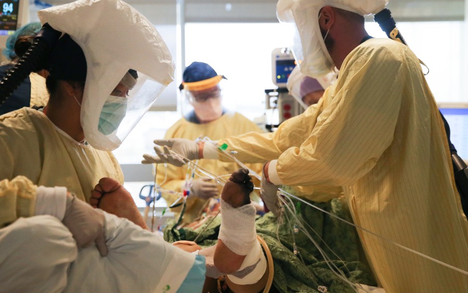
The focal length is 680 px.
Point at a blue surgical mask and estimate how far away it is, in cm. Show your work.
Position in the image: (112, 114)
Edge pixels: (103, 134), (120, 97)
Apparent size = √((120 - 103)² + (134 - 97)²) = 41 px
Real size ≈ 10.3 cm
Distance = focal length × real size / apparent size = 680 × 10.3 / 41 = 170.8 cm
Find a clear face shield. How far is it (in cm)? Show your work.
Position in the image: (120, 110)
Edge pixels: (90, 142), (150, 78)
Apparent size = √((150 - 90)² + (142 - 78)²) = 88 px
Real size ≈ 22.6 cm
Distance = focal length × real size / apparent size = 680 × 22.6 / 88 = 174.6 cm
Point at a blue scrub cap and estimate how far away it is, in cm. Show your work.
Position in the image: (17, 34)
Edge pixels: (3, 54), (40, 22)
Apparent size = √((40 - 3)² + (54 - 22)²) = 49 px
Real size ≈ 17.4 cm
Distance = focal length × real size / apparent size = 680 × 17.4 / 49 = 241.5 cm
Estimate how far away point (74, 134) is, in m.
1.717
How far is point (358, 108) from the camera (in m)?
1.697
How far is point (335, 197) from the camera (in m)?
2.148
